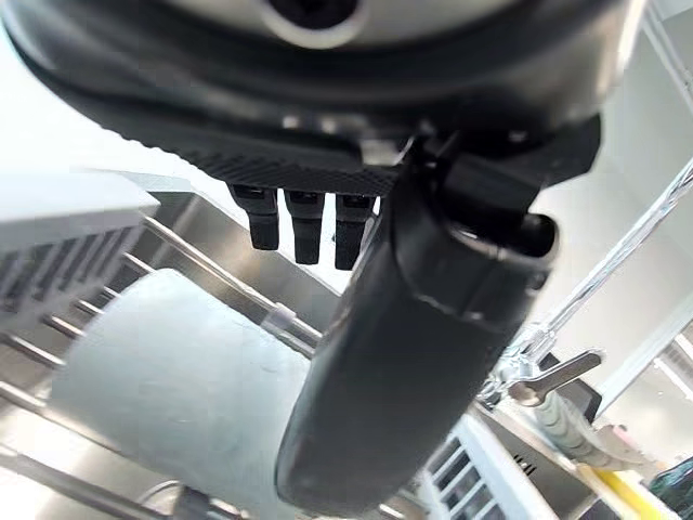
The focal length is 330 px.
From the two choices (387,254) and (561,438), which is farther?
(561,438)

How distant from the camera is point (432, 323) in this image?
65 millimetres

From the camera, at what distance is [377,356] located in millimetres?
70

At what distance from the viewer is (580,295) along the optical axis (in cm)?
43.9

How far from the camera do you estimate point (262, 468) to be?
0.468ft

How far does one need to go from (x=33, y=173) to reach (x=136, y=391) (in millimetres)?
124

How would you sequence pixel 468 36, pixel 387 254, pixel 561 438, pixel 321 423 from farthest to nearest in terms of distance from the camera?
pixel 561 438 → pixel 321 423 → pixel 387 254 → pixel 468 36

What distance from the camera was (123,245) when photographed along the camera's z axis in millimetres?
201

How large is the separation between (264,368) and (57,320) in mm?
105

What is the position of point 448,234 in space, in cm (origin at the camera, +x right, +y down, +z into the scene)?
(1.5, -0.6, 5.4)

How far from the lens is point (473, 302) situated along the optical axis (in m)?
0.06

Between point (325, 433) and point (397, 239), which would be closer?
point (397, 239)

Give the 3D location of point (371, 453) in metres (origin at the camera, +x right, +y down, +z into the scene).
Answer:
(0.003, 0.051, 0.092)

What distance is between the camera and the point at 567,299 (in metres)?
0.45

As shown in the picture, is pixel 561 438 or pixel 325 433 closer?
pixel 325 433

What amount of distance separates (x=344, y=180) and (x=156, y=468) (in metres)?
0.14

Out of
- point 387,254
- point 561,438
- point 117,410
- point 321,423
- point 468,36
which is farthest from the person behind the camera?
point 561,438

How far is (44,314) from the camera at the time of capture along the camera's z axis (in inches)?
6.07

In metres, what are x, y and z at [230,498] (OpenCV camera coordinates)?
(-0.057, 0.099, 0.144)

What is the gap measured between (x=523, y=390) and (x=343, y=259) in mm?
359

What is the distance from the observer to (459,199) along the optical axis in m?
0.06

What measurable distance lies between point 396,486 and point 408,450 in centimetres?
2.1

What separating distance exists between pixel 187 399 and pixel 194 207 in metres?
0.30
